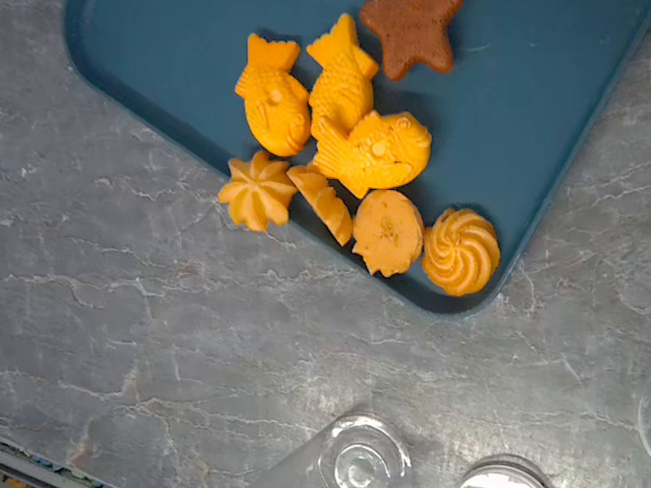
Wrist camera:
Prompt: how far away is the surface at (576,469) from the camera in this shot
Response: Approximately 26.2 cm.

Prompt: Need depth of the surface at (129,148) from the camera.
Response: 39.0 cm.

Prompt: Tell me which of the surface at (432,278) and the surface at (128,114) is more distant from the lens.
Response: The surface at (128,114) is deeper.

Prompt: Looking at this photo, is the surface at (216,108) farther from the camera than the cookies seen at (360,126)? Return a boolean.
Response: True

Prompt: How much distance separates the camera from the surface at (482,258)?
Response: 27.2 cm from the camera.

